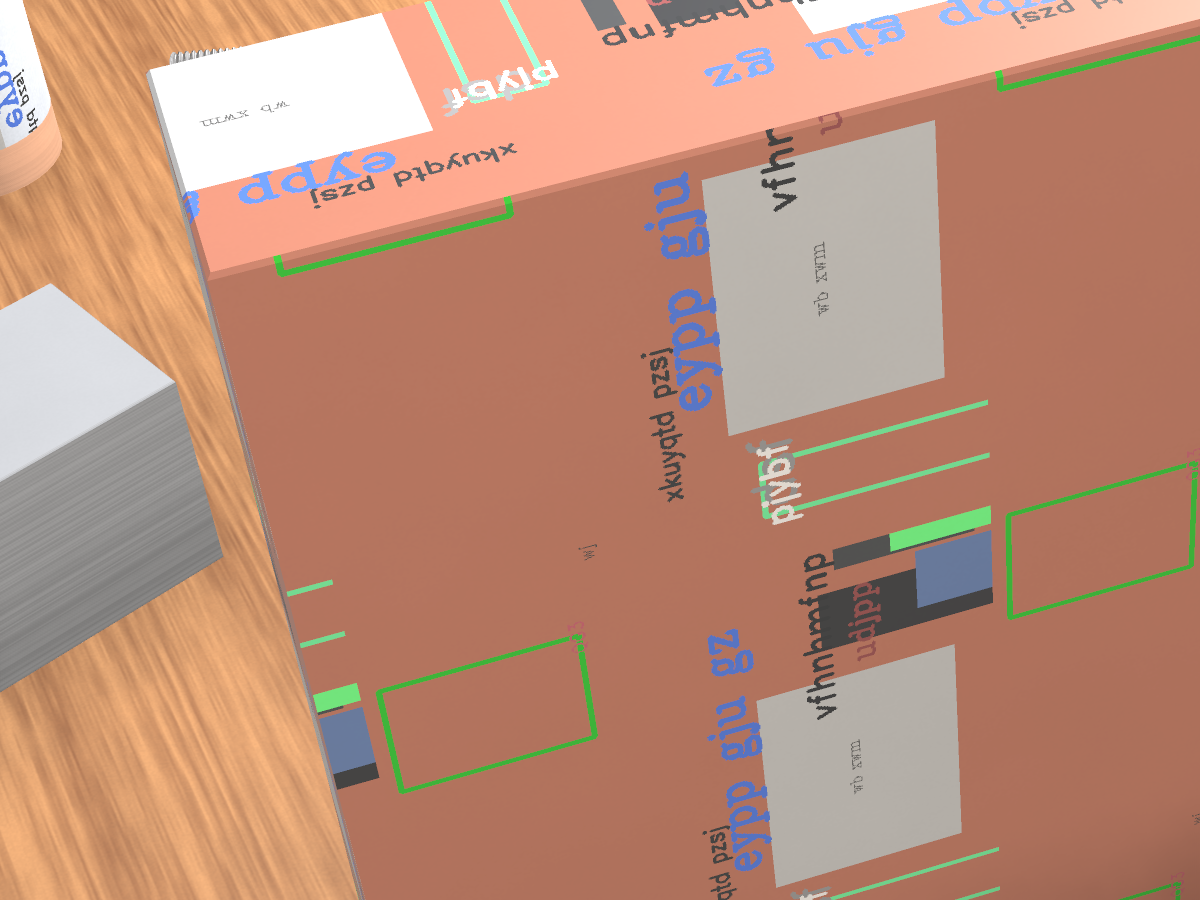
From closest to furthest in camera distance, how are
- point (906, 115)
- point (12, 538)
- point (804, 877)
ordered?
point (906, 115)
point (804, 877)
point (12, 538)

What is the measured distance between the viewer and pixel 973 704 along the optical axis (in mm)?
506

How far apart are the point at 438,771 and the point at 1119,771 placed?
0.139 m

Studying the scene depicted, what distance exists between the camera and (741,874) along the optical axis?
517mm

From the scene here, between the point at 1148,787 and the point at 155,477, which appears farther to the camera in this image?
the point at 155,477

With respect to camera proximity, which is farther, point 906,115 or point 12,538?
point 12,538

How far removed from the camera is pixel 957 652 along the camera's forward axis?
49.6 centimetres

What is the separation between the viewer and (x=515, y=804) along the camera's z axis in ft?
1.601

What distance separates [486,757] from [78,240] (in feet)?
1.165

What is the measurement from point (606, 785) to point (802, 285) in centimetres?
10.8

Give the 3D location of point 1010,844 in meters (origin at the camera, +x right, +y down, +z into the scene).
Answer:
(0.080, 0.077, 0.534)

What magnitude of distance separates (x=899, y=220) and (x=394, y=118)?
81 mm

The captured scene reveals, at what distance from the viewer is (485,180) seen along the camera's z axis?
1.352 feet

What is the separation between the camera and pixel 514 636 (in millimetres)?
463

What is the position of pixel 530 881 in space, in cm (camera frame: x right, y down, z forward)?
(-1.3, 7.9, 50.2)

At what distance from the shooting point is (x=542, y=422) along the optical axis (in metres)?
0.436

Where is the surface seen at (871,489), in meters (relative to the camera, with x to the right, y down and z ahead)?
(0.046, 0.007, 0.465)

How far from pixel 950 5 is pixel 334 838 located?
25.6 centimetres

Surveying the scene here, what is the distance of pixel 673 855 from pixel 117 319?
0.310 meters

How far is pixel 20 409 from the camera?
25.15 inches

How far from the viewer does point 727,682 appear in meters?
0.484

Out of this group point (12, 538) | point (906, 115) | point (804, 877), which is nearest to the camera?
point (906, 115)

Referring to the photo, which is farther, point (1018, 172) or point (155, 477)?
point (155, 477)
